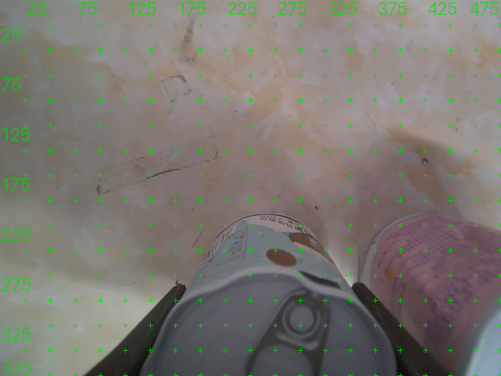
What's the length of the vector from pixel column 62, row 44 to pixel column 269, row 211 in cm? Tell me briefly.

Close to 13.6 cm.

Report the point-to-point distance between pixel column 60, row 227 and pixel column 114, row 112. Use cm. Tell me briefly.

Best guess: 6.7 cm.

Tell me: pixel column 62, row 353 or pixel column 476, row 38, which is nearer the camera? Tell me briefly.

Pixel column 476, row 38 is nearer the lens.

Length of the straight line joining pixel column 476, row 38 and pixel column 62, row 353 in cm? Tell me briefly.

Close to 28.6 cm.

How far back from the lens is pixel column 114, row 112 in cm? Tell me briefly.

Close to 11.7 cm.

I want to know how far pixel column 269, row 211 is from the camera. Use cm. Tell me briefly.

Looks like 11.9 cm.

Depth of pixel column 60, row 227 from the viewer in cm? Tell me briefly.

Looks like 12.5 cm.

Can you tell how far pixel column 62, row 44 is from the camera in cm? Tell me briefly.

11.4 cm, roughly.

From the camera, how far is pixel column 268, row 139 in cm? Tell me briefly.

11.4 cm or so.

